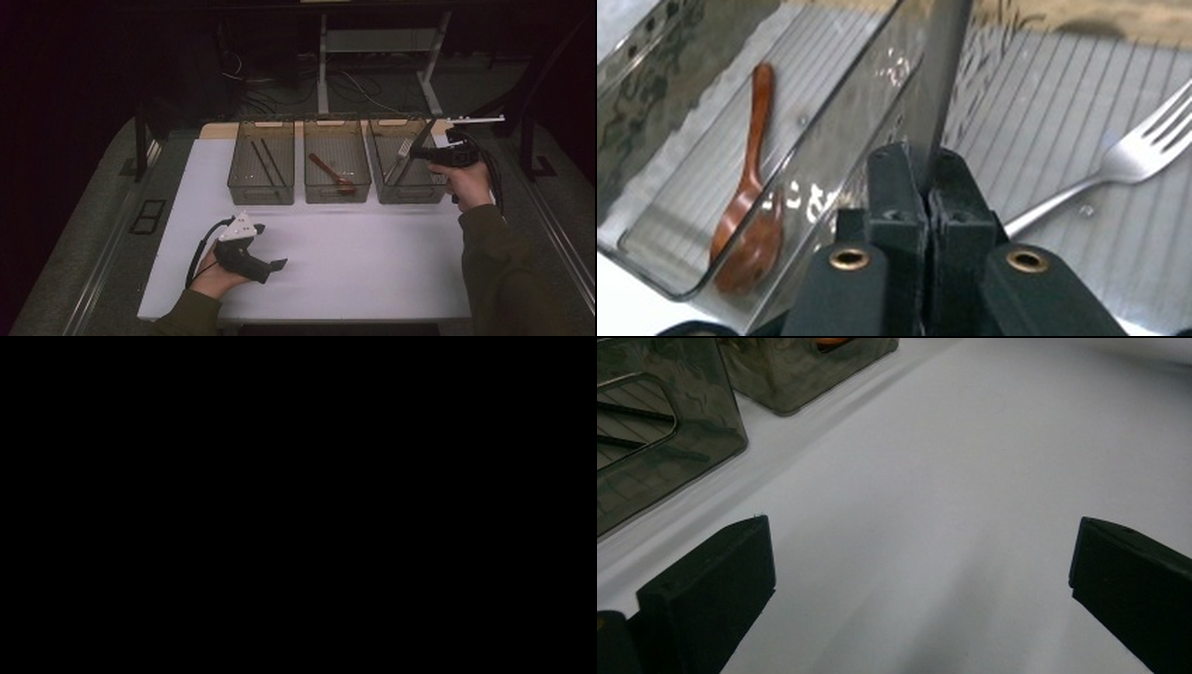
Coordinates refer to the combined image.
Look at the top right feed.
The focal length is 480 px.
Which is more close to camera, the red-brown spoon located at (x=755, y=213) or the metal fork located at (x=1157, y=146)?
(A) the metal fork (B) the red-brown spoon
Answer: (B)
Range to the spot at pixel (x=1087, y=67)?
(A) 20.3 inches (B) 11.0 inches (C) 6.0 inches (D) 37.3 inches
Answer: (B)
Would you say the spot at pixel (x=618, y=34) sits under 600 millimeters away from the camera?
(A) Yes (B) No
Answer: (A)
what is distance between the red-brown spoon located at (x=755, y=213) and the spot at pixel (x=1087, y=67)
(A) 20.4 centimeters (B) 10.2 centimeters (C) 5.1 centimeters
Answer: (A)
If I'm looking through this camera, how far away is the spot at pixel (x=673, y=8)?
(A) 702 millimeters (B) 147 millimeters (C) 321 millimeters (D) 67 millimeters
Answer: (C)
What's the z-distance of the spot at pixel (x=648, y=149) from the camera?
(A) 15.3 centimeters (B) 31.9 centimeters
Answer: (B)
